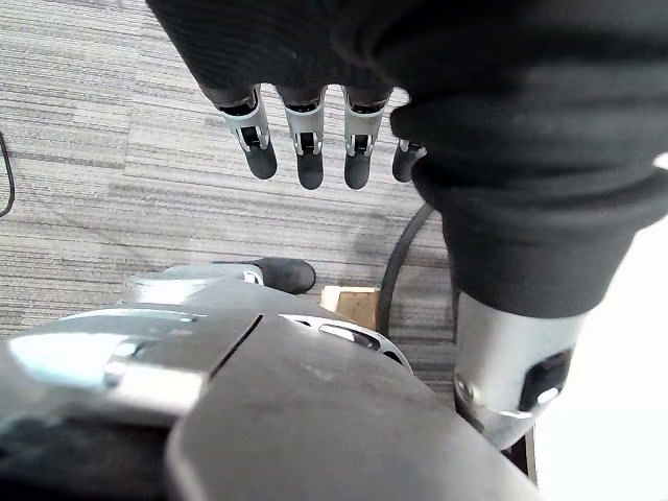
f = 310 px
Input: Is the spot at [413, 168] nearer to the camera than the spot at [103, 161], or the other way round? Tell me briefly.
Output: It looks like the spot at [413, 168] is nearer.
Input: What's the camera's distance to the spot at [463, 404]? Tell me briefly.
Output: Depth: 8.8 cm.
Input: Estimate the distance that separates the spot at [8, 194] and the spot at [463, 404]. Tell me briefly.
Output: Estimated: 70.9 cm.
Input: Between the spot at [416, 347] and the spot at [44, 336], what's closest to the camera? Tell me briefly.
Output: That's the spot at [44, 336].
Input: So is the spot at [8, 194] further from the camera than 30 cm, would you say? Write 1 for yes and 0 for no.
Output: 1
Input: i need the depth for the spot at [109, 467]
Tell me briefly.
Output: Depth: 6.8 cm.
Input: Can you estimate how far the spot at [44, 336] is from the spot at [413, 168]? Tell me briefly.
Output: 12.6 cm
